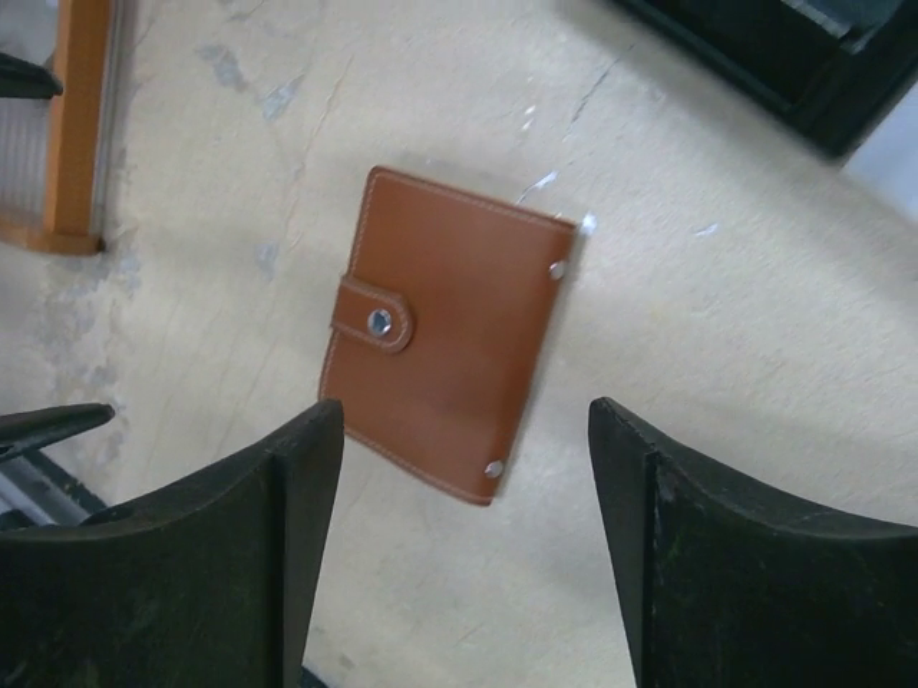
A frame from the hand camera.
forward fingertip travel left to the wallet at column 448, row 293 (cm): 5.6
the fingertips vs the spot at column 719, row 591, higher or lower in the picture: higher
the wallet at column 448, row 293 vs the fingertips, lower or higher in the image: higher
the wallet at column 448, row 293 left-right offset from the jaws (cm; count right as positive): -0.6
